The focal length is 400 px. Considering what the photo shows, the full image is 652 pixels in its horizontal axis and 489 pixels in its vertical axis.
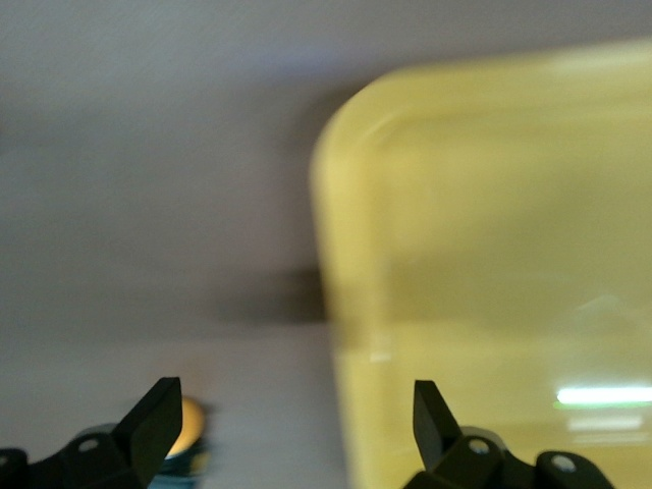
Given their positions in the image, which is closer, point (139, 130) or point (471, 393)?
point (139, 130)

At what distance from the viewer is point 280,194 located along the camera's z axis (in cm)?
18.6

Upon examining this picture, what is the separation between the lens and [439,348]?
0.728ft

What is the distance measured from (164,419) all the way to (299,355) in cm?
10.3

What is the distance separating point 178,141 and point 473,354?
19.0 centimetres

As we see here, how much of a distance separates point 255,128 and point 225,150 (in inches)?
0.67

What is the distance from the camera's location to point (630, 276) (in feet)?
0.651

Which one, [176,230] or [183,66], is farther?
[176,230]

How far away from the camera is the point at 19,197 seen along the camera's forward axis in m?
0.191

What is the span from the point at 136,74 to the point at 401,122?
0.114 metres

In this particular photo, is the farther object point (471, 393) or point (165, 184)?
point (471, 393)

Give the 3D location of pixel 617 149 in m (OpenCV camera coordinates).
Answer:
(0.127, -0.042, 0.171)

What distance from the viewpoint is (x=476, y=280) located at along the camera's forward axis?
7.95 inches

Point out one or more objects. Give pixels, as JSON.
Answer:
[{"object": "orange-yellow capped button", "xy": [188, 428]}]

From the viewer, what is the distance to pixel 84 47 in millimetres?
161

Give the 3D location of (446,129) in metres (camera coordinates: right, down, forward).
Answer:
(0.051, -0.050, 0.169)

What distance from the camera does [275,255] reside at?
0.657 ft

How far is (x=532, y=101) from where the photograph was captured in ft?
0.515
